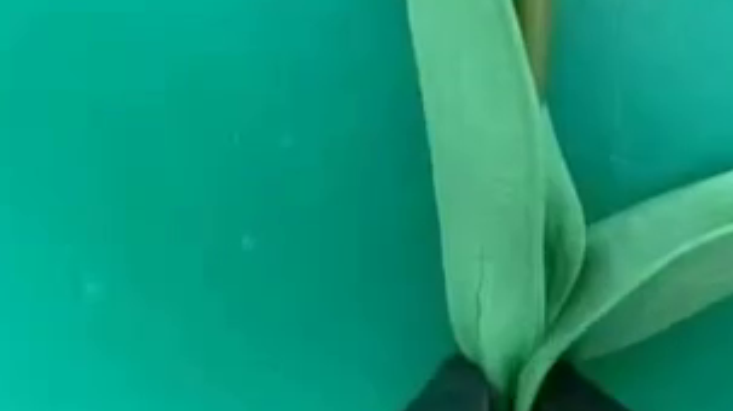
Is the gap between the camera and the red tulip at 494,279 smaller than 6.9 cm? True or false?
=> false
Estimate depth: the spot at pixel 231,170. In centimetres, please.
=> 11.2
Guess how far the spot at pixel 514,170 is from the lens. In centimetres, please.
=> 9.2
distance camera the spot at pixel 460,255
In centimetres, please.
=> 9.6
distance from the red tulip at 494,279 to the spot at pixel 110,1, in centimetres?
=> 6.4
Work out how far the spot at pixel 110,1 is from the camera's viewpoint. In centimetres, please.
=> 11.0
